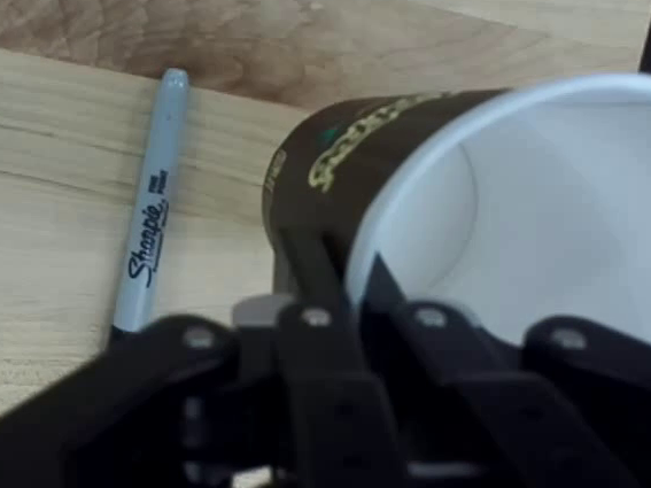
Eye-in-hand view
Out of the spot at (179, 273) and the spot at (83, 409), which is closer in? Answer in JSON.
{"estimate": "spot at (83, 409)"}
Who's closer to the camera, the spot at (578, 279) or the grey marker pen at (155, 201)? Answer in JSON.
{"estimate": "spot at (578, 279)"}
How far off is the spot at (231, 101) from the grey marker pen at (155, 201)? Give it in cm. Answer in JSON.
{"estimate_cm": 4.4}
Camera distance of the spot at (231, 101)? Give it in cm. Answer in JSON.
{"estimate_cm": 28.1}
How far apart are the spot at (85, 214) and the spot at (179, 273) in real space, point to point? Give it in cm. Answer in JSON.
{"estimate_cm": 3.9}
